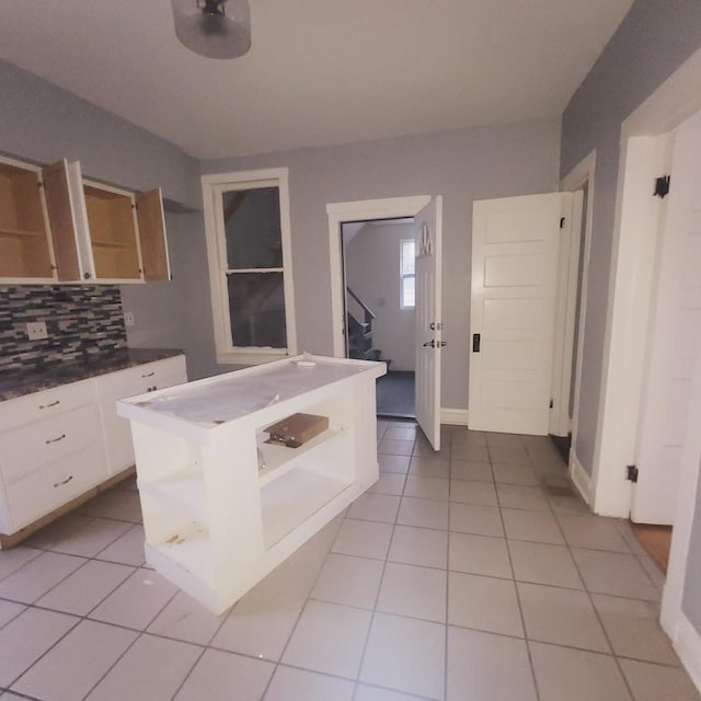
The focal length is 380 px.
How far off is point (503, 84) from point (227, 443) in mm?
2753

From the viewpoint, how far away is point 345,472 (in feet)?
7.70

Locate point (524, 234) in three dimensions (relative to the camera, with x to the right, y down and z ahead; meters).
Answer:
(1.37, -0.91, 2.98)

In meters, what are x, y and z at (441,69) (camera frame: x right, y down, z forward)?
(0.55, -1.70, 2.29)

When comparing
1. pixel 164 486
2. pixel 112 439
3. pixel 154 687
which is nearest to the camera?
pixel 154 687

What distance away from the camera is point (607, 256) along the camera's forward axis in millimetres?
2037

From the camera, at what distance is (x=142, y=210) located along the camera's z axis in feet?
9.54

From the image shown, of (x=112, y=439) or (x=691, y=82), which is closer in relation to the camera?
(x=691, y=82)

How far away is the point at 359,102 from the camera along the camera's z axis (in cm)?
267

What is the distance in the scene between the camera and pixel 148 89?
7.97 ft

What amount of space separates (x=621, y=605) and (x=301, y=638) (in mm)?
1289

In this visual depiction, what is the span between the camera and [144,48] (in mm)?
2027

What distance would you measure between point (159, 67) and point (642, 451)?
11.1 feet

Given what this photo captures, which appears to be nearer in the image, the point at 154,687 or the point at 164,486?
the point at 154,687

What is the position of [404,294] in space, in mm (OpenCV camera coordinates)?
(814, -847, 5688)

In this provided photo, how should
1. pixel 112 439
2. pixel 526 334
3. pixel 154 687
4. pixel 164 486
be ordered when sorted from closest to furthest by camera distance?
1. pixel 154 687
2. pixel 164 486
3. pixel 112 439
4. pixel 526 334

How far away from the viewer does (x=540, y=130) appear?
118 inches

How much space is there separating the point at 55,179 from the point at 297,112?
1647 mm

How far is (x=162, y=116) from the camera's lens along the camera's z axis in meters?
2.81

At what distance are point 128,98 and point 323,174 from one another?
156 cm

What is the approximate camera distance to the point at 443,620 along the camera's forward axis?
1491 mm

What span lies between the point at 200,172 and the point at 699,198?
150 inches

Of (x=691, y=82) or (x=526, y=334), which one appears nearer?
(x=691, y=82)
